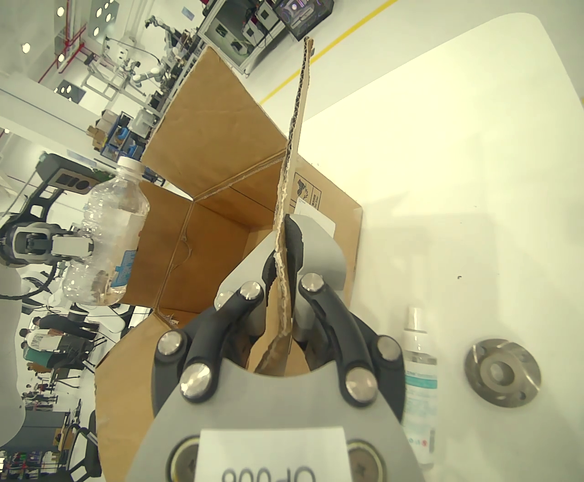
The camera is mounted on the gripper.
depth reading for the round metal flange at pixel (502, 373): 17 centimeters
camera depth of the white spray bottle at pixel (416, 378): 19 centimeters
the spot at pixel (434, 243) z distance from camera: 25 centimeters
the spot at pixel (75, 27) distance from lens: 440 centimeters
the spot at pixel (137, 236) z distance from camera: 28 centimeters
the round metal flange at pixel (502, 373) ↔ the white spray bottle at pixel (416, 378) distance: 7 centimeters
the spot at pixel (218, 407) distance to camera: 5 centimeters
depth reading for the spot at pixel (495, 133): 24 centimeters
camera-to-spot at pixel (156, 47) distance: 457 centimeters
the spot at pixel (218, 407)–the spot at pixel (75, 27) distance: 813 centimeters
